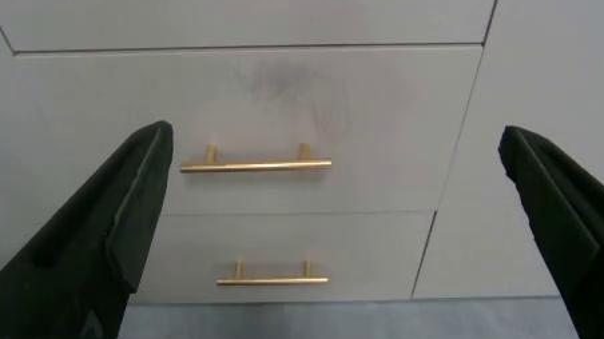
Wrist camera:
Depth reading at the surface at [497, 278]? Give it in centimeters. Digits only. 65.5
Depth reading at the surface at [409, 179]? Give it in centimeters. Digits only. 46.9
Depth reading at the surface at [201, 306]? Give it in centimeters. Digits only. 74.5
